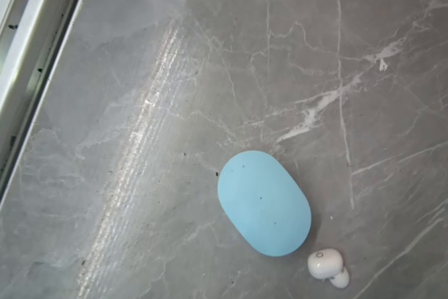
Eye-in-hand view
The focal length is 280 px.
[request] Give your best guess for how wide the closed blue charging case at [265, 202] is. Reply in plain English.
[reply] Probably around 4.0 cm.
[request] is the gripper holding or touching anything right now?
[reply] No gripper can be seen in the photo, and nothing in view is being held.
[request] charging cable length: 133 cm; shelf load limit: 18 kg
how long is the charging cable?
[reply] the charging cable is 133 cm long.
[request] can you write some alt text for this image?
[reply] a smooth blue oval case beside a white earbud on a grey veined surface.
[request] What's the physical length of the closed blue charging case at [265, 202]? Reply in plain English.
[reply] Probably 5.9 cm.
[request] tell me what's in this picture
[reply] a light blue oval case and a small white earbud sit on a grey marble-patterned surface, with a bright streak of light on the left and a metallic edge in the top left corner.
